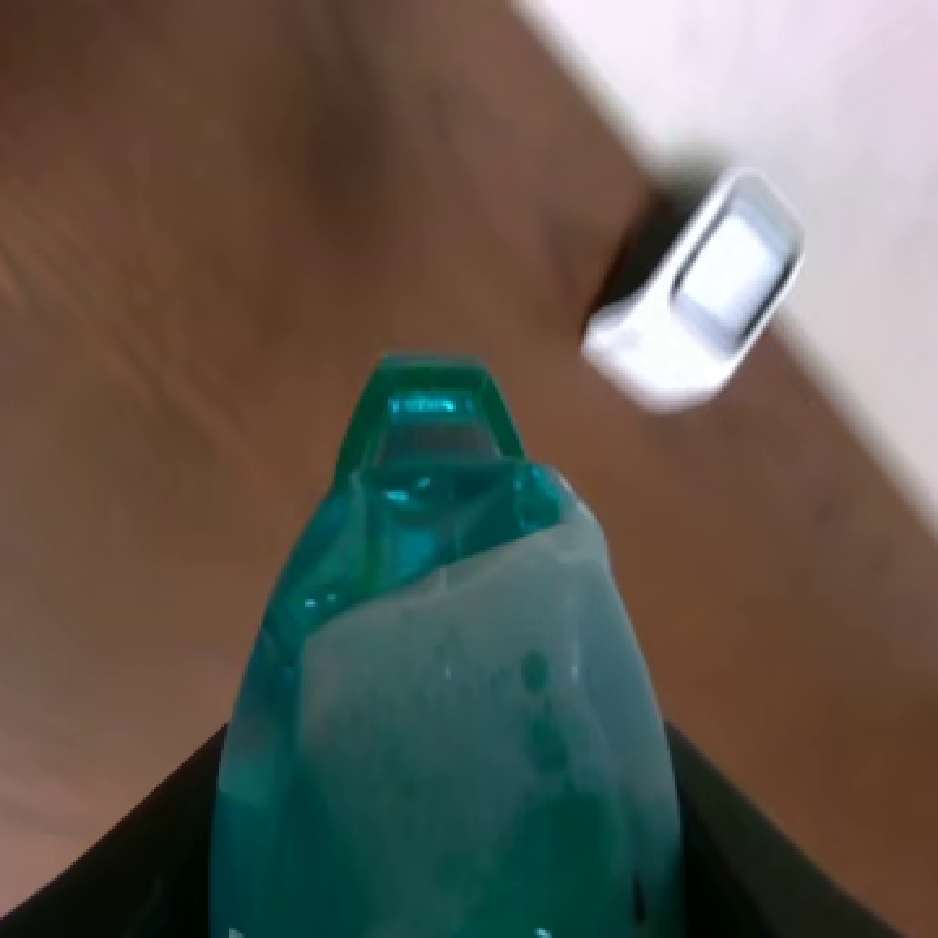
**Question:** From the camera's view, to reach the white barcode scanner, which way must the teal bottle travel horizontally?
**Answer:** right

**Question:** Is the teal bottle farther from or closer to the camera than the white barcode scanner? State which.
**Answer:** closer

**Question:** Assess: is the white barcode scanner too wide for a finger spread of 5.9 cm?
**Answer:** Yes.

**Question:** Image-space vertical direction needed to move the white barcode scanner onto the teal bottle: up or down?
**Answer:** down

